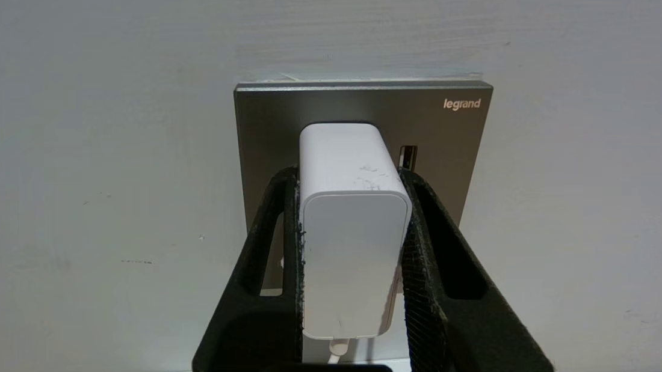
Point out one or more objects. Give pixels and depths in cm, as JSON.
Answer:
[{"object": "adapter", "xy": [349, 215], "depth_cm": 10.5}, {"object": "wall socket", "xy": [452, 131], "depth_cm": 14.5}]

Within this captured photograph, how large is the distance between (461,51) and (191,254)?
136 mm

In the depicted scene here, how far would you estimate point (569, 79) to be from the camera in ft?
0.484

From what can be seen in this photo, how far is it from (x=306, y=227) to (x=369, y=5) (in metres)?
0.076

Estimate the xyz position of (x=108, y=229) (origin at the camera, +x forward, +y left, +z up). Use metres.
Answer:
(0.160, 0.094, -0.019)

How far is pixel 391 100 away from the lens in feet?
0.449

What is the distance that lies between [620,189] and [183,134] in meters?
0.186

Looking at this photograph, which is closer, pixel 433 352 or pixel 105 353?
pixel 433 352

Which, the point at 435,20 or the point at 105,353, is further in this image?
the point at 105,353

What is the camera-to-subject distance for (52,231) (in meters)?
0.157

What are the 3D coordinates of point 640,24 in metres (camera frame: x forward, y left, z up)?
(0.140, -0.108, 0.056)

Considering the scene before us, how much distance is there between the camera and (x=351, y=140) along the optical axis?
127 mm

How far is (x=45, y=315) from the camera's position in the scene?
0.180 metres

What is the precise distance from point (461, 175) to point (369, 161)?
0.187 feet

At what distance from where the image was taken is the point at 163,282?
0.580 feet

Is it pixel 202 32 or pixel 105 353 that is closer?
pixel 202 32

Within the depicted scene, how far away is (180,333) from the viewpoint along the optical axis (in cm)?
19.4

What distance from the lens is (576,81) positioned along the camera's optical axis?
0.486 feet
